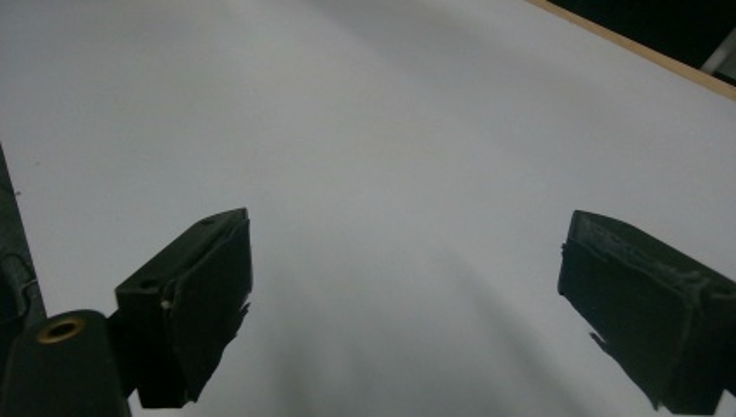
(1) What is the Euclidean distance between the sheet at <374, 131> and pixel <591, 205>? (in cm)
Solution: approximately 14.0 centimetres
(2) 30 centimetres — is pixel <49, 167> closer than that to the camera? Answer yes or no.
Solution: yes
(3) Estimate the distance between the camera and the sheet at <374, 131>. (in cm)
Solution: approximately 24.9 centimetres
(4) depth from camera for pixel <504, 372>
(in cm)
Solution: approximately 15.1 centimetres
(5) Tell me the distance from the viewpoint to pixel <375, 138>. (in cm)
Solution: approximately 24.4 centimetres
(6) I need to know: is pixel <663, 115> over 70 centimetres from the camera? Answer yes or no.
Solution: no
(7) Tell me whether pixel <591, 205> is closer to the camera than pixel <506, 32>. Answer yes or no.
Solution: yes
